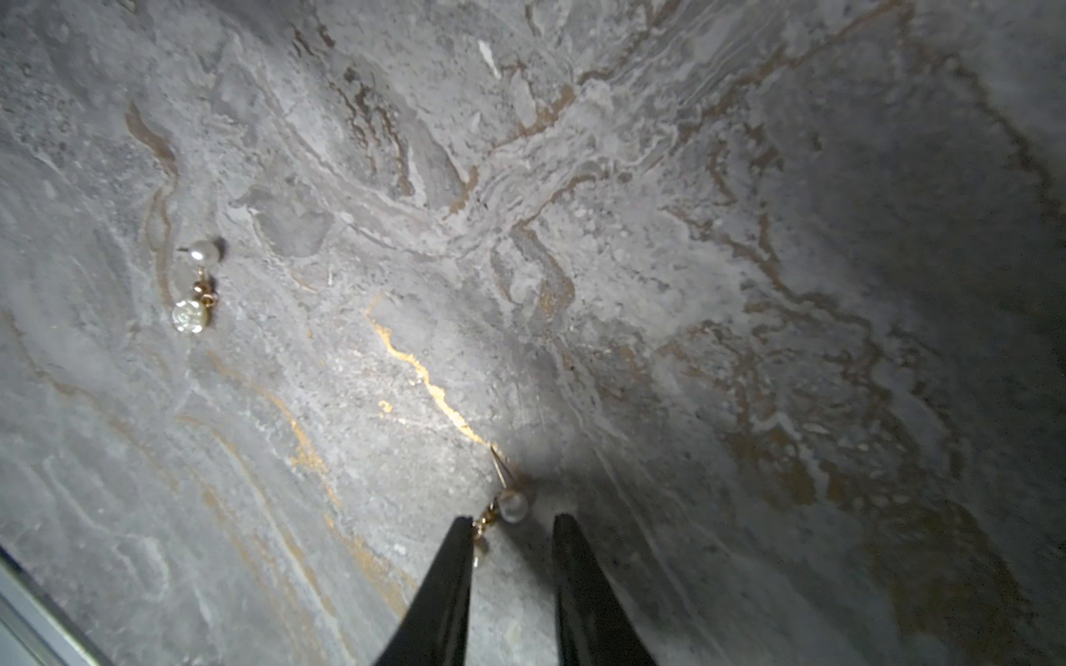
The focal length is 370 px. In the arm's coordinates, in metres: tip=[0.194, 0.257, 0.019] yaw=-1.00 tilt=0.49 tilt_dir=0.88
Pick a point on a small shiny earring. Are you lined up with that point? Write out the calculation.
Small shiny earring: at (190, 315)
Where the gripper would land: (526, 514)
Offset right in the picture: about -0.112 m
Offset up in the picture: about 0.053 m
Picture right, in the arm's axes = (cos(yaw), sin(yaw)) = (cos(-1.00), sin(-1.00)) = (0.540, -0.841)
Picture up, in the arm's axes = (-sin(yaw), cos(yaw)) = (0.841, 0.540)
Move = offset right * picture right + offset up * picture up = -0.112 * (0.540, -0.841) + 0.053 * (0.841, 0.540) = (-0.016, 0.123) m
Target = tip + move = (0.194, 0.257) + (-0.016, 0.123) = (0.178, 0.380) m
Distance to move = sqrt((-0.016)^2 + 0.123^2) = 0.124 m
Lined up (within 0.02 m)? 0.124 >= 0.02, so no
